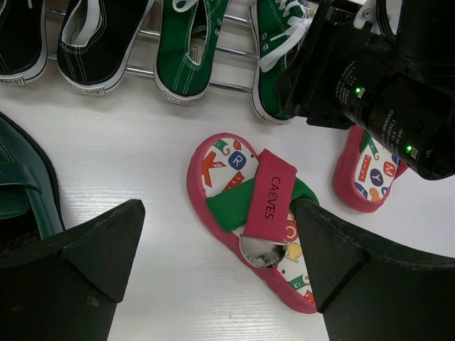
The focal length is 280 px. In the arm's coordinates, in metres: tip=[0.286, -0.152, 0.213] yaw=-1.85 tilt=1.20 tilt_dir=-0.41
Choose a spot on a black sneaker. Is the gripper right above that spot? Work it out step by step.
Black sneaker: at (98, 33)
Spot straight below the gripper: (173, 234)
Gap right in the picture ≈ -0.092 m
Gap up in the picture ≈ 0.175 m
Picture right, in the arm's axes = (cos(yaw), sin(yaw)) = (cos(-1.85), sin(-1.85)) = (-0.276, -0.961)
Picture up, in the arm's axes = (-sin(yaw), cos(yaw)) = (0.961, -0.276)
Move = gap right × picture right + gap up × picture up = -0.092 × (-0.276, -0.961) + 0.175 × (0.961, -0.276) = (0.194, 0.040) m
New position = tip + move = (0.286, -0.152) + (0.194, 0.040) = (0.480, -0.112) m
Distance to move = √(0.194² + 0.040²) = 0.198 m
Lined up (within 0.02 m)? 0.198 ≥ 0.02, so no
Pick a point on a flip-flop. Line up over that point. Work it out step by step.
Flip-flop: at (244, 192)
Spot straight below the gripper: (173, 234)
Gap right in the picture ≈ 0.070 m
Gap up in the picture ≈ 0.044 m
Picture right, in the arm's axes = (cos(yaw), sin(yaw)) = (cos(-1.85), sin(-1.85)) = (-0.276, -0.961)
Picture up, in the arm's axes = (-sin(yaw), cos(yaw)) = (0.961, -0.276)
Move = gap right × picture right + gap up × picture up = 0.070 × (-0.276, -0.961) + 0.044 × (0.961, -0.276) = (0.023, -0.079) m
New position = tip + move = (0.286, -0.152) + (0.023, -0.079) = (0.309, -0.231) m
Distance to move = √(0.023² + (-0.079)²) = 0.082 m
Lined up to begin with (within 0.02 m)? 0.082 ≥ 0.02, so no
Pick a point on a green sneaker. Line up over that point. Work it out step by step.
Green sneaker: at (190, 25)
Spot straight below the gripper: (173, 234)
Gap right in the picture ≈ -0.004 m
Gap up in the picture ≈ 0.224 m
Picture right, in the arm's axes = (cos(yaw), sin(yaw)) = (cos(-1.85), sin(-1.85)) = (-0.276, -0.961)
Picture up, in the arm's axes = (-sin(yaw), cos(yaw)) = (0.961, -0.276)
Move = gap right × picture right + gap up × picture up = -0.004 × (-0.276, -0.961) + 0.224 × (0.961, -0.276) = (0.216, -0.058) m
New position = tip + move = (0.286, -0.152) + (0.216, -0.058) = (0.502, -0.210) m
Distance to move = √(0.216² + (-0.058)²) = 0.224 m
Lined up to begin with (within 0.02 m)? 0.224 ≥ 0.02, so no
